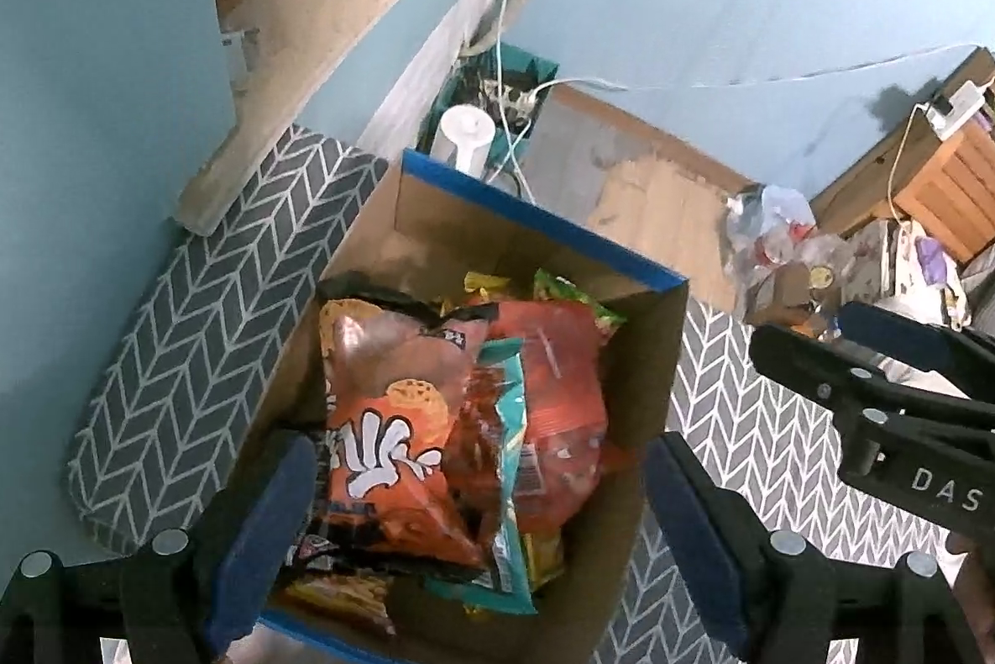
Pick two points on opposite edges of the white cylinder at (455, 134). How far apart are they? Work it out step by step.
True size ≈ 11.5 cm
Edges: (437, 129), (489, 146)
Apparent size = sqrt((489 - 437)^2 + (146 - 129)^2) = 55 px
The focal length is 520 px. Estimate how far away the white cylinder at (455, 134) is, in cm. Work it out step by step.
Depth = focal length * true size / apparent size = 520 * 11.5 / 55 = 108.7 cm
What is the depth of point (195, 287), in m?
0.375
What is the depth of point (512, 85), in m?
1.350
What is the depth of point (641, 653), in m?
0.333
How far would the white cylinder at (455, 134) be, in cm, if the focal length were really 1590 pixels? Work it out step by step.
Depth = focal length * true size / apparent size = 1590 * 11.5 / 55 = 332.5 cm
